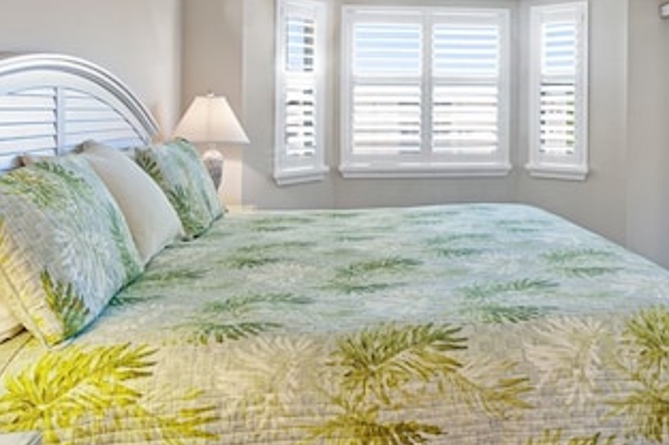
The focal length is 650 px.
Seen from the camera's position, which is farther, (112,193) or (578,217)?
(578,217)

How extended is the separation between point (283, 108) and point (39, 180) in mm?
2934

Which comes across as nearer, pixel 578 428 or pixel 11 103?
pixel 578 428

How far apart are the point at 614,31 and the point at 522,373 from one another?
369 cm

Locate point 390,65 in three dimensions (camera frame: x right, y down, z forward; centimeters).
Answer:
(44, -122, 488)

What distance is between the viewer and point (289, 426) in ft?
4.75

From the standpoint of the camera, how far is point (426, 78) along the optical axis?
4885 millimetres

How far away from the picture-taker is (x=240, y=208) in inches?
161

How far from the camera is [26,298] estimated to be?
1.55 meters

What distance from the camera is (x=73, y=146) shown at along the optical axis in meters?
2.55

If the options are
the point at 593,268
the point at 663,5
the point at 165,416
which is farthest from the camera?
the point at 663,5

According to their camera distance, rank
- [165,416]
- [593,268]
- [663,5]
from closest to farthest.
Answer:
1. [165,416]
2. [593,268]
3. [663,5]

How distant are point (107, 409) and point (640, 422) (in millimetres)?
1148

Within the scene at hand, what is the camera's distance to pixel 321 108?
486cm

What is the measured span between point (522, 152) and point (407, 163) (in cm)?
92

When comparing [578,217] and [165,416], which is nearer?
[165,416]

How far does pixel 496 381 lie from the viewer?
148cm

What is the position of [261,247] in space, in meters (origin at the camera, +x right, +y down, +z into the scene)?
(-0.25, 0.08, 2.48)

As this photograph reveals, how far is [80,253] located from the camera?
5.57 ft

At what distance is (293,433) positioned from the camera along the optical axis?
4.75 ft

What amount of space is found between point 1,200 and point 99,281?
0.30 m

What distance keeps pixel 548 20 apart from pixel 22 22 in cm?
374

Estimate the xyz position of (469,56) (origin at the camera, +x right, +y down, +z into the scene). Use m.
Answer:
(1.06, -1.30, 4.88)
